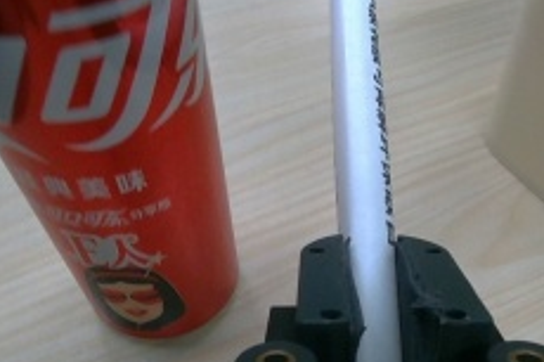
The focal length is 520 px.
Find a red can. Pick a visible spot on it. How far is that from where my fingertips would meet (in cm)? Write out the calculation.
Where the fingertips would meet: at (374, 280), depth ≈ 11.4 cm
Red can: at (65, 39), depth ≈ 9.3 cm
Forward = object depth - fingertip depth = 9.3 - 11.4 = -2.1 cm
Right of the fingertips ≈ -5.8 cm
Down from the fingertips ≈ -4.5 cm
Distance = sqrt(forward^2 + right^2 + down^2) = sqrt((-2.1)^2 + (-5.8)^2 + (-4.5)^2) = 7.6 cm
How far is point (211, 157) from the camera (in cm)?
14.4
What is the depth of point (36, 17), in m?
0.09
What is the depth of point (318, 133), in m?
0.26
